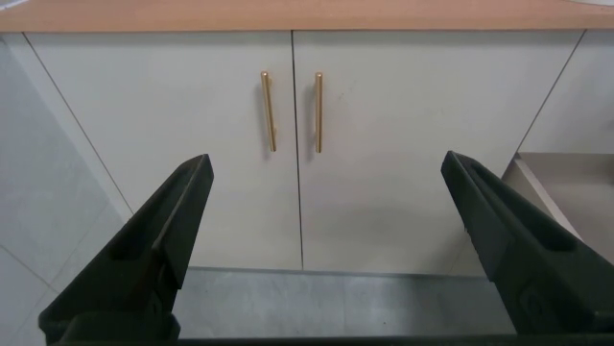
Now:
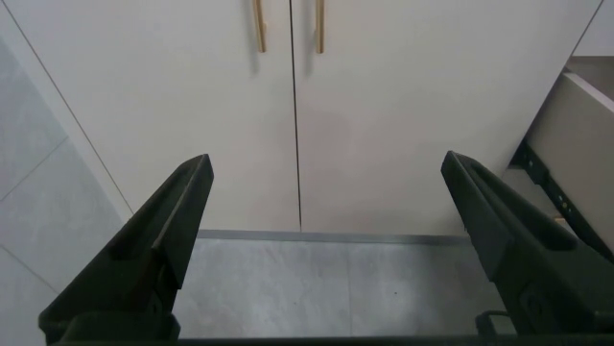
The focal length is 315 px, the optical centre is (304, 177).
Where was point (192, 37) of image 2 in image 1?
[216, 136]
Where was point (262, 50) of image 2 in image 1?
[273, 149]
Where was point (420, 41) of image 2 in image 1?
[399, 140]
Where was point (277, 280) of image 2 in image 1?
[282, 310]
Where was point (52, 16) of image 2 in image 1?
[106, 121]
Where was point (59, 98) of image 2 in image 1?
[104, 174]
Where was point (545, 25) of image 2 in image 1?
[497, 130]
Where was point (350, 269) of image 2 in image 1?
[345, 301]
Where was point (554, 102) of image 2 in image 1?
[510, 180]
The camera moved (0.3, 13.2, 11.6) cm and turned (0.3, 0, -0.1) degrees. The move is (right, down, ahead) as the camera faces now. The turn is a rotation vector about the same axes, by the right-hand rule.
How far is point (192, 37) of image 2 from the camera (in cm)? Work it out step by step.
Match in image 1: (216, 136)
Lens distortion: small
With the camera's turn undone = (216, 136) rotated by (-0.3, 0, 0.1) degrees = (216, 138)
Parallax in y = 138 - 37 = 101 px
Pixels from centre = 138 - 177 = -39 px
Depth = (focal length * move down - pixels from centre * move ahead) / parallax = (315 * 13.2 - (-39) * 11.6) / 101 = (4158 - (-452.4)) / 101 = 4610.4 / 101 = 45.6 cm
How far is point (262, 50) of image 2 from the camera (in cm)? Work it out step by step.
Match in image 1: (273, 149)
Lens distortion: small
With the camera's turn undone = (273, 149) rotated by (-0.3, 0, 0.1) degrees = (273, 151)
Parallax in y = 151 - 50 = 101 px
Pixels from centre = 151 - 177 = -26 px
Depth = (focal length * move down - pixels from centre * move ahead) / parallax = (315 * 13.2 - (-26) * 11.6) / 101 = (4158 - (-301.6)) / 101 = 4459.6 / 101 = 44.2 cm
